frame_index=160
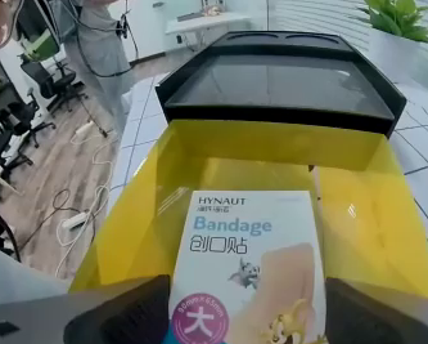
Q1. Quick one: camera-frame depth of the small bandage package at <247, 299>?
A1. approximately 89 mm

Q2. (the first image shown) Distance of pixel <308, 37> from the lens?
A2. approximately 256 mm

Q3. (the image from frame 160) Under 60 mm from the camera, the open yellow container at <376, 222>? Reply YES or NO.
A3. NO

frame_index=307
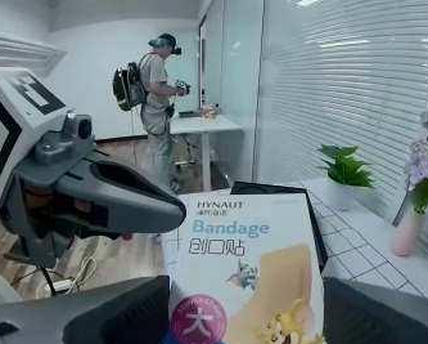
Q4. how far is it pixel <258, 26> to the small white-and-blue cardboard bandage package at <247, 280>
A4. approximately 1646 mm

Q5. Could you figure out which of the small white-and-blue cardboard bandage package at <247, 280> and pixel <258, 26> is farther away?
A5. pixel <258, 26>

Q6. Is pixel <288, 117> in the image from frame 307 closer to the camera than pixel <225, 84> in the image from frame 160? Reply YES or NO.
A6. NO

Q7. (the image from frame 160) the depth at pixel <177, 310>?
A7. approximately 85 mm

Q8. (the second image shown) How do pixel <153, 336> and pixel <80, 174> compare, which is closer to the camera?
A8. pixel <153, 336>

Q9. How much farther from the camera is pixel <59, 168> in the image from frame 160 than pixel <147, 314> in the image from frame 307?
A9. 1613 mm

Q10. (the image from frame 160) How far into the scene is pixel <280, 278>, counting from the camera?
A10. approximately 88 mm

